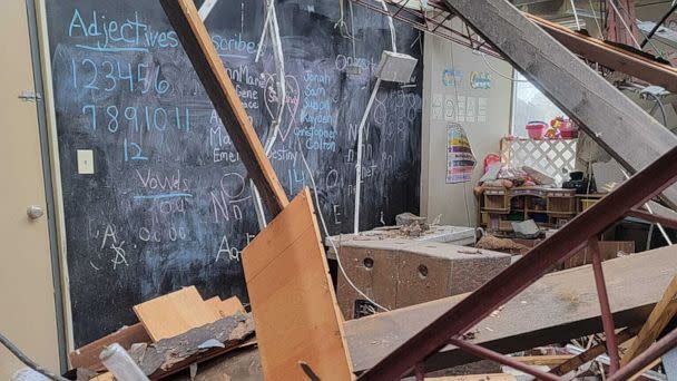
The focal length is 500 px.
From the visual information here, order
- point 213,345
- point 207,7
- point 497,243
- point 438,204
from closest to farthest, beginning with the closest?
point 213,345 → point 207,7 → point 497,243 → point 438,204

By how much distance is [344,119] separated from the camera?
3.99 m

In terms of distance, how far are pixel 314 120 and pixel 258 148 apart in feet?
7.75

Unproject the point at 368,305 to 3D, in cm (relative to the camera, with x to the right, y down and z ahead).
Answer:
(15, 58, 251)

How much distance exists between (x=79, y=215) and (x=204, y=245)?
797 millimetres

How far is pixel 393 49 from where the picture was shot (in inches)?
173

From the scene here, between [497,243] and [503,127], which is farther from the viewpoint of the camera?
[503,127]

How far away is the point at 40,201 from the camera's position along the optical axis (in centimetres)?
239

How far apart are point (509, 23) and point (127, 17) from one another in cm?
214

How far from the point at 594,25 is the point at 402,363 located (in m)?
5.37

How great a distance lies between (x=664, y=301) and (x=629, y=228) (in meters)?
3.79

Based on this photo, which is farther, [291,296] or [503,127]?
[503,127]

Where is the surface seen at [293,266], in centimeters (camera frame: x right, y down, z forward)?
(-11, 19, 125)

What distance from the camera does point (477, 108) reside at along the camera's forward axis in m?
5.29

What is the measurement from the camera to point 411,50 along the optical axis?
460 centimetres

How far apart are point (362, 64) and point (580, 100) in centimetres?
295

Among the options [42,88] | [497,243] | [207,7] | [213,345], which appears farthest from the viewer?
[497,243]

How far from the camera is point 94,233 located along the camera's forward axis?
104 inches

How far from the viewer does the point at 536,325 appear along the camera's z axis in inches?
55.9

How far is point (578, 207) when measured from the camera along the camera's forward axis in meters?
4.98

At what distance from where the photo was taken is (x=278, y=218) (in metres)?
1.36

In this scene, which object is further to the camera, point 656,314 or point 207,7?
point 207,7

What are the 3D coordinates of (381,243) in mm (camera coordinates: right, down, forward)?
(229, 282, 2652)
